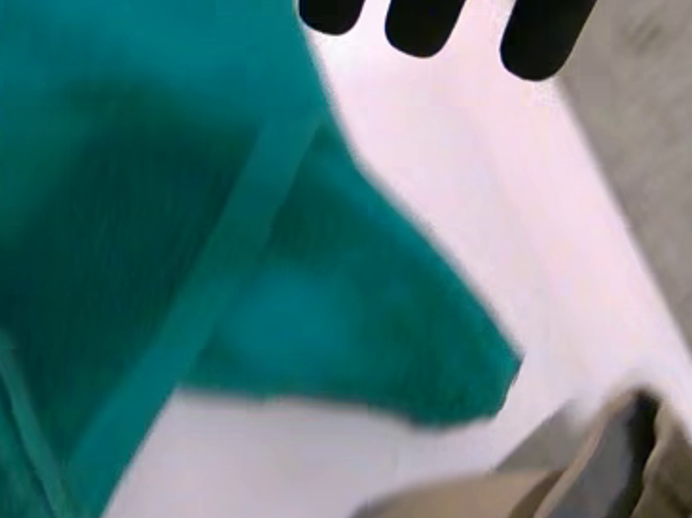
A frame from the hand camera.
Input: In the actual world, the surface at x=8, y=482 is how far from the surface at x=533, y=181? I need it in centimeters. Round it. Write numbers in words.
Output: Forty centimetres.
Input: In the actual world, the surface at x=450, y=490 is how far from the surface at x=546, y=462? I need it in centimeters. Round it. Write numbers in words.
Output: Fourteen centimetres.
Input: In the actual world, the surface at x=529, y=351 is how far from the surface at x=372, y=374? I need it in centimeters. Round it. Write numbers in words.
Output: Fourteen centimetres.
Input: What's the depth of the surface at x=546, y=462 in this frame? I need it in centimeters. Round it. Write numbers in words.
Output: Thirty-nine centimetres.
Input: What is the distance between the camera and the surface at x=450, y=490? I need it in centimeters. Round it. Write numbers in words.
Output: Twenty-seven centimetres.
Input: Find the distance between the surface at x=372, y=374 and the camera. I need it in centimeters. Round it. Write numbers in words.
Output: Thirty centimetres.
Input: How far is the surface at x=529, y=351 from me, looking through this camera? I need it in centimeters. Round it. Write numbers in words.
Output: Forty-two centimetres.
